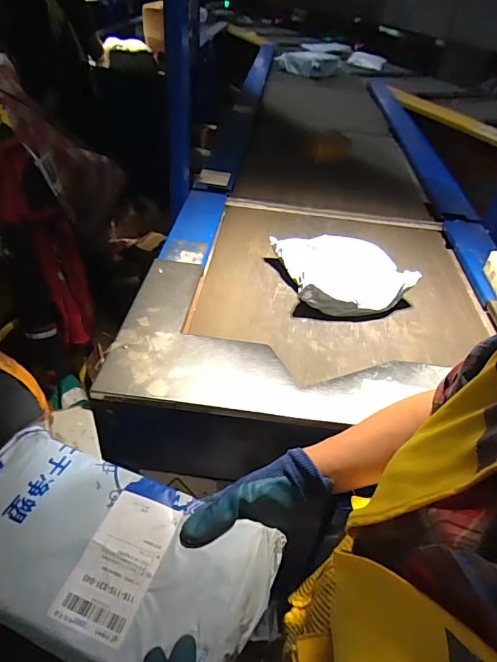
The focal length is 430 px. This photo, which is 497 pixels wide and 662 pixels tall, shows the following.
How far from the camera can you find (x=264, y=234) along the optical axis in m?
1.125

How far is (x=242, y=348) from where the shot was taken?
0.761 m

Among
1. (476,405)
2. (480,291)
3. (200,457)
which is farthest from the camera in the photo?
(480,291)

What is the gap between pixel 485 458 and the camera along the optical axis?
26.3 cm

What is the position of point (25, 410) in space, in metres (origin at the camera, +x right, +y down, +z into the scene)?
(-0.329, 0.118, 0.637)

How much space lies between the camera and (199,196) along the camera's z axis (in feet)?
4.104

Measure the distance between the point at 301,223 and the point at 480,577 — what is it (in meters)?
1.089

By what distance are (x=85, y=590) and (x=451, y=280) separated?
3.160 ft

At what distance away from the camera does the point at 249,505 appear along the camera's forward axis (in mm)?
471

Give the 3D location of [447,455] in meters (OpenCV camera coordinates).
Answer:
(0.139, 0.087, 0.301)

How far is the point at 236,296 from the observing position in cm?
93.3

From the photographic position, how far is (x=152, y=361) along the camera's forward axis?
719 mm

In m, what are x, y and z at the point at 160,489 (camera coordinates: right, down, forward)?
(-0.099, 0.178, 0.485)

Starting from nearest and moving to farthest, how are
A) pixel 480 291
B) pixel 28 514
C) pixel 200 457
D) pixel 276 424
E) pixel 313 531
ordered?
pixel 28 514
pixel 276 424
pixel 200 457
pixel 313 531
pixel 480 291

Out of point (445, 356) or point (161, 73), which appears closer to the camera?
point (445, 356)

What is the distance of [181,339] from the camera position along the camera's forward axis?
0.769 meters

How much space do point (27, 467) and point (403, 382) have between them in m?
0.569

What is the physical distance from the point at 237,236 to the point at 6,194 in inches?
24.95

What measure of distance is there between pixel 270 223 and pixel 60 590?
0.973 meters

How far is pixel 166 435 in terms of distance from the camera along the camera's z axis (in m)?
0.721

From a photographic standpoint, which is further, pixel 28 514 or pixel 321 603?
pixel 28 514

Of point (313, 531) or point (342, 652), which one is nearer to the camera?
point (342, 652)

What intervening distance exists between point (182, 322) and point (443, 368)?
0.474 meters
